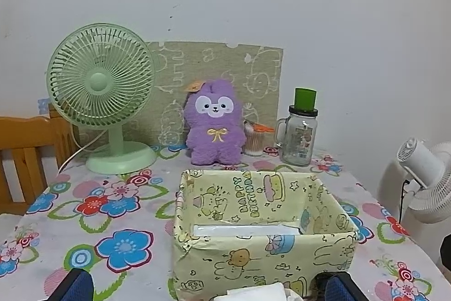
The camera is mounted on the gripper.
**Question:** If the photo is rotated 90 degrees clockwise, which ends up farther right: the green fan or the purple plush toy?
**Answer:** the green fan

**Question:** For the shortest reach from an image edge to the green lid, should the arm enter from the left or right edge?
**Answer:** right

**Question:** Moving sideways, through which edge could the green fan leave the frame only after the longer trip: right or left?
**Answer:** right

**Question:** In image pixel coordinates, with x growing rightward, does the purple plush toy have a larger x value than the green lid?
**Answer:** no

**Question:** Which way, left or right in the image, would the purple plush toy be shoved if the green fan were pushed straight into it?
**Answer:** right

